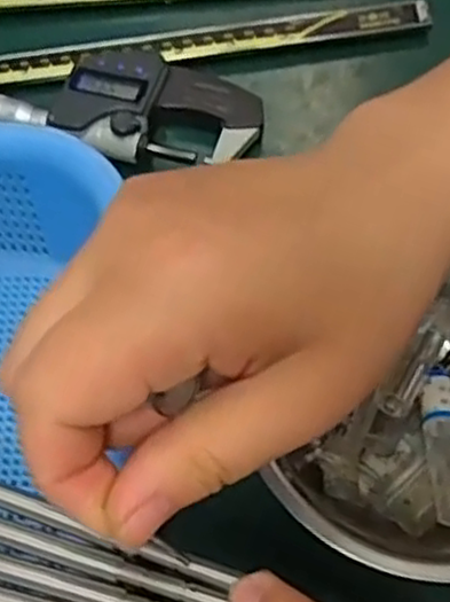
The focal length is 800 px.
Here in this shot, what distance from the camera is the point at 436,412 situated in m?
0.297

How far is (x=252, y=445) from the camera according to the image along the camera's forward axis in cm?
17.5

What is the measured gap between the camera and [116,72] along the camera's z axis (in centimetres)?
37.5

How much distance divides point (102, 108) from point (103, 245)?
20.5cm

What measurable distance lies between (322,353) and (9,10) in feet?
1.024

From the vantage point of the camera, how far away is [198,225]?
6.65 inches

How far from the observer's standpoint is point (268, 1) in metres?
0.415

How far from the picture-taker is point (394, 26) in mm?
404

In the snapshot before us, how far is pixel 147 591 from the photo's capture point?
0.711ft

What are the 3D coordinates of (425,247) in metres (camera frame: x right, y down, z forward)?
(0.047, -0.012, 0.197)

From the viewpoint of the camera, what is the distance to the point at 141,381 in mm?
161

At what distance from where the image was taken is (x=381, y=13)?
403 mm

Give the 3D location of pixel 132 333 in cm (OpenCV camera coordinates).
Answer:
(-1.9, 0.7, 15.8)

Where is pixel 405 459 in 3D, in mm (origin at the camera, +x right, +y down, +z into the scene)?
(68, 60, 307)
